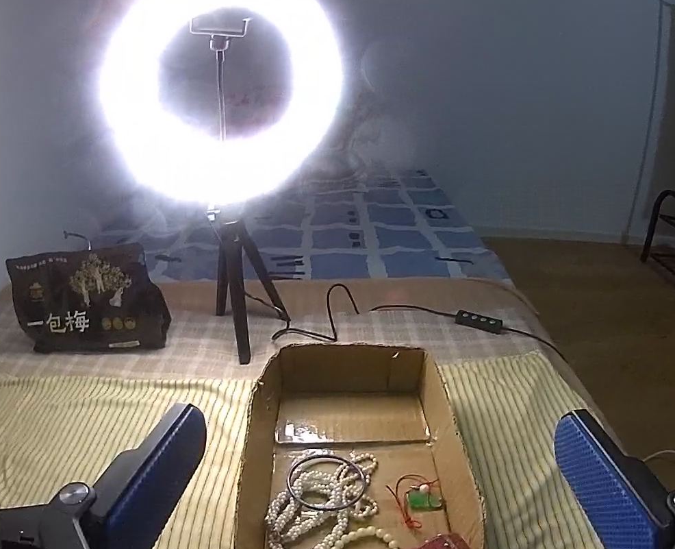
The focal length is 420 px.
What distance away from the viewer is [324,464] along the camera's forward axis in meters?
0.370

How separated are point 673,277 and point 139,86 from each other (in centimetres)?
205.9

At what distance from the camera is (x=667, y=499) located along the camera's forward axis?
57 millimetres

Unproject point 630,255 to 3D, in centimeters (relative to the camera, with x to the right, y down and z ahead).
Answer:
(142.1, -9.8, 169.7)

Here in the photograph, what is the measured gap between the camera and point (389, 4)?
142.6cm

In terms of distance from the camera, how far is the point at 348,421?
1.364ft

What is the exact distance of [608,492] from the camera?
2.76 inches

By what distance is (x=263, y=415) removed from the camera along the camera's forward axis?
15.01 inches

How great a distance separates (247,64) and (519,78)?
1.541 meters

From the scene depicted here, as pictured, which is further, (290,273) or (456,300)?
(290,273)

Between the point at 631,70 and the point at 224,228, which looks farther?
the point at 631,70

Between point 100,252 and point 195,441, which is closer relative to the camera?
point 195,441

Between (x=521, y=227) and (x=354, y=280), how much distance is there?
4.661 feet

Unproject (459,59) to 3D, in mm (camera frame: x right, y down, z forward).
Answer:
(483, -887, 1520)

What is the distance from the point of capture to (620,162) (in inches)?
65.74

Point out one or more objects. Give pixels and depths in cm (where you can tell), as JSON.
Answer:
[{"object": "dark bangle", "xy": [323, 482]}, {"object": "small tripod", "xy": [237, 301], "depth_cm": 52.9}, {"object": "open cardboard box", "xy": [251, 465], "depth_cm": 31.7}, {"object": "white pearl necklace", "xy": [306, 520]}, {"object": "yellow striped cloth", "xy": [32, 424], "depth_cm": 38.5}, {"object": "black snack bag", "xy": [90, 301], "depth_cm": 50.6}]

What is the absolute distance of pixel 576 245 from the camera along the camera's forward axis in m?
1.798

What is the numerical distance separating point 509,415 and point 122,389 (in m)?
0.456
